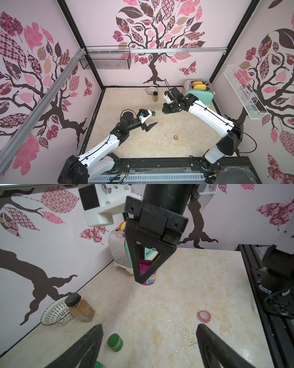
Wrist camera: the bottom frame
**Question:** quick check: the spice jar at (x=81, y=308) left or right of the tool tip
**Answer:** left

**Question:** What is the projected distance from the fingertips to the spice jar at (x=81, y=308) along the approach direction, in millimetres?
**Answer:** 190 millimetres

